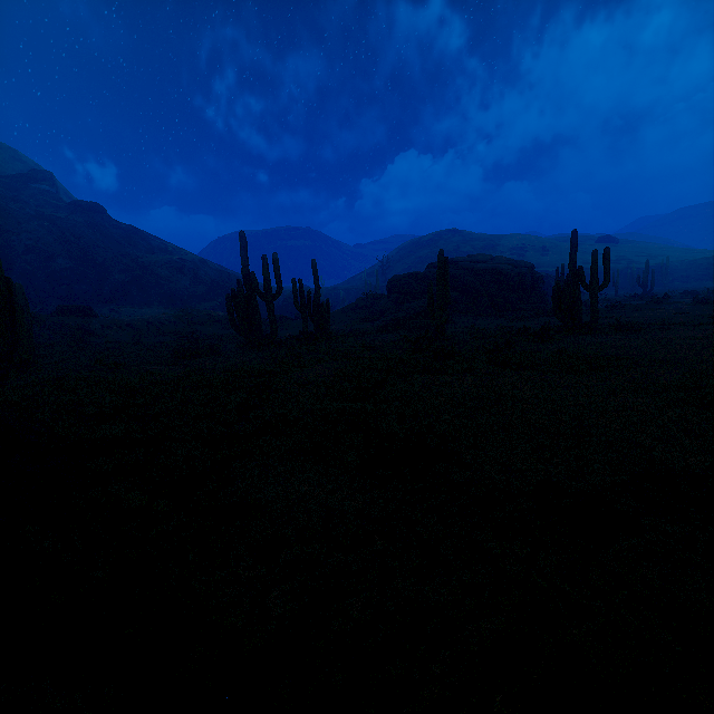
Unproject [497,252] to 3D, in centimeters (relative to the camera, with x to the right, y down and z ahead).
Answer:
(3049, -2272, 7775)

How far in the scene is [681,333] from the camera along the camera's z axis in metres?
11.7

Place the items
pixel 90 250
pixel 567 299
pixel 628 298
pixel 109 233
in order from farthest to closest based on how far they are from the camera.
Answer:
pixel 109 233, pixel 90 250, pixel 628 298, pixel 567 299

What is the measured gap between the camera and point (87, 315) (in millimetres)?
25938

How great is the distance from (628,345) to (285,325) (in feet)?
74.1

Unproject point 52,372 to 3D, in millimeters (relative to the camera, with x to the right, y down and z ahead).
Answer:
(-10112, 501, 11875)

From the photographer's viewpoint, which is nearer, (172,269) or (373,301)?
(373,301)

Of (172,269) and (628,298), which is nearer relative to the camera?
(628,298)

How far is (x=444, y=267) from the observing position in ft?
47.0

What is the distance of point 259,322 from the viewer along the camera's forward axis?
59.2ft

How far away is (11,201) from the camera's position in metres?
44.2

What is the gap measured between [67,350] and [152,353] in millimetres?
4920

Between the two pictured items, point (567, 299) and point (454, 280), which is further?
point (454, 280)

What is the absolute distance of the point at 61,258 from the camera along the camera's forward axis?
127 feet

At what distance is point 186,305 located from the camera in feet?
131

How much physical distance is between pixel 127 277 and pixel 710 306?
167 ft

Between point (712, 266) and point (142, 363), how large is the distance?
264 ft

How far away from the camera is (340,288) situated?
7075 centimetres

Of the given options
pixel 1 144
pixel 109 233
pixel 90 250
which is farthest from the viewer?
pixel 1 144

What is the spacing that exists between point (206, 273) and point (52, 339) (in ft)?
98.4

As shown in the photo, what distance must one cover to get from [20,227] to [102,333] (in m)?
28.5

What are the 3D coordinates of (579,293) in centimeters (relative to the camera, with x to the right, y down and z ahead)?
(863, -244, 1384)

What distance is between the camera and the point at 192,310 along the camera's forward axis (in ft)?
101
